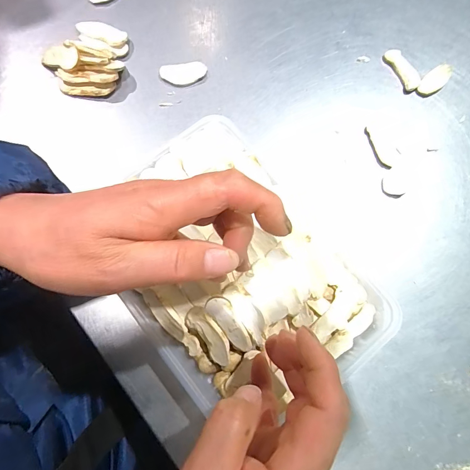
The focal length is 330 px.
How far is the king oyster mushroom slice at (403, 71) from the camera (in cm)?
33.8
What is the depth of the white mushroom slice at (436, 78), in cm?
33.4
